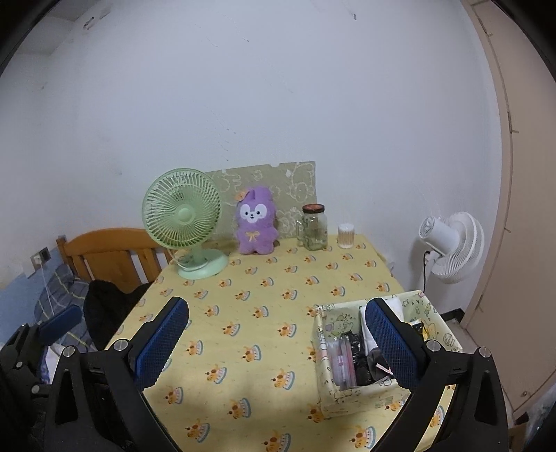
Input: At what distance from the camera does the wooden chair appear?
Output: It's roughly 33.0 inches from the lens.
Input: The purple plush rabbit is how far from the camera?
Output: 27.1 inches from the camera.
